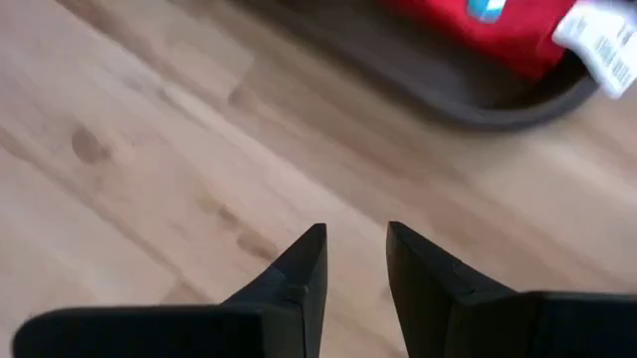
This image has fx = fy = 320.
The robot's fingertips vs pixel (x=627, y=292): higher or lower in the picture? Higher.
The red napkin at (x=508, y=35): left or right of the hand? Right.
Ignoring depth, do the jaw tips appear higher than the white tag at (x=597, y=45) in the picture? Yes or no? No.
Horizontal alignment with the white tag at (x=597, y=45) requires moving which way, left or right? Right.
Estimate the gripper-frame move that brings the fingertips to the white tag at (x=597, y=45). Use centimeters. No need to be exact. Right: 13 centimeters, up: 6 centimeters and forward: 8 centimeters.
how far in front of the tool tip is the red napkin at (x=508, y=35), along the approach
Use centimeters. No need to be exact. 10 centimeters.
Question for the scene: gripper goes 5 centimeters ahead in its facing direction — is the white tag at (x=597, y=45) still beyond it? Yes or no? Yes.
